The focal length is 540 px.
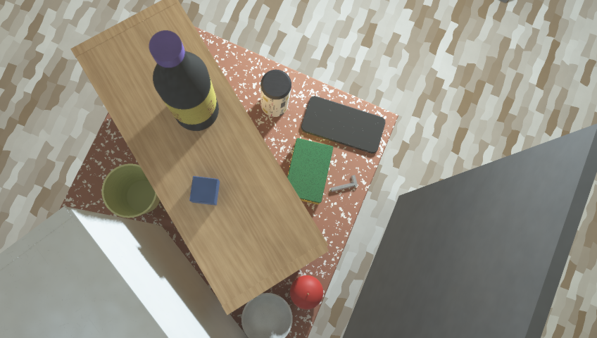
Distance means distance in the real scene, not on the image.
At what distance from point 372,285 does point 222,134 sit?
1123 millimetres

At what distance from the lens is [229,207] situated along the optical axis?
70.4cm

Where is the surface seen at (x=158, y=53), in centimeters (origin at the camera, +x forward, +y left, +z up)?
(49.0, 12.7, 10.6)

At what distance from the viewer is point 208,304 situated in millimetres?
846

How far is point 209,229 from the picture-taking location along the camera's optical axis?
699mm

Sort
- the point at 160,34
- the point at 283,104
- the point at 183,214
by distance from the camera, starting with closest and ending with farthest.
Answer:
the point at 160,34
the point at 183,214
the point at 283,104

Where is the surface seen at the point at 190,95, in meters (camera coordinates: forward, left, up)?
(0.571, 0.115, 0.078)

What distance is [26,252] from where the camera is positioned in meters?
0.52

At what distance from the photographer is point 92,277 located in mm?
516

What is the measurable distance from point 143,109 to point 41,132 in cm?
131.7

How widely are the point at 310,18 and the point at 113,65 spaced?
134.3cm

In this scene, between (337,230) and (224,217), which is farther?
(337,230)

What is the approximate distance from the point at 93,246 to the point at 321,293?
0.52 m

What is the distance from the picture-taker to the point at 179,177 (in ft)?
2.31

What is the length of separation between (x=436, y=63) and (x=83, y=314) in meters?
1.71

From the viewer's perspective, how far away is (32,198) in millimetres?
1812

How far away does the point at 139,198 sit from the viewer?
1000mm

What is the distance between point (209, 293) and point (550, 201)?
57.4cm

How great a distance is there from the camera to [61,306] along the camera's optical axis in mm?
511

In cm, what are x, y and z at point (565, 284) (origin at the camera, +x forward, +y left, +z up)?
(189.1, -93.9, -40.5)

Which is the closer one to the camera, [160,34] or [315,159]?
[160,34]

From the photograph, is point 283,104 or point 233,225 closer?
point 233,225

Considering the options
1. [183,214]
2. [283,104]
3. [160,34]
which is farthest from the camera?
[283,104]
